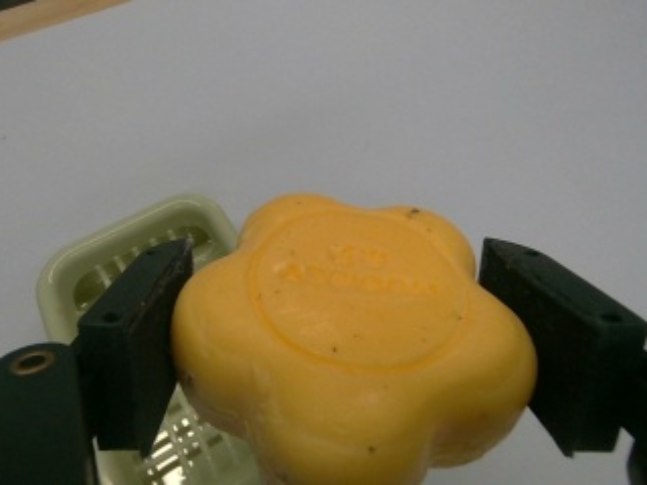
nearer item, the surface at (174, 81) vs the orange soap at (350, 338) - The orange soap at (350, 338).
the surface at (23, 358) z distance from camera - 6.2 cm.
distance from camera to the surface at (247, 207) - 23.0 cm.
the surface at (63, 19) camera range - 29.7 cm.
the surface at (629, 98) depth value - 28.0 cm.
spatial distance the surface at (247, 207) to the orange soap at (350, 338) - 17.3 cm.
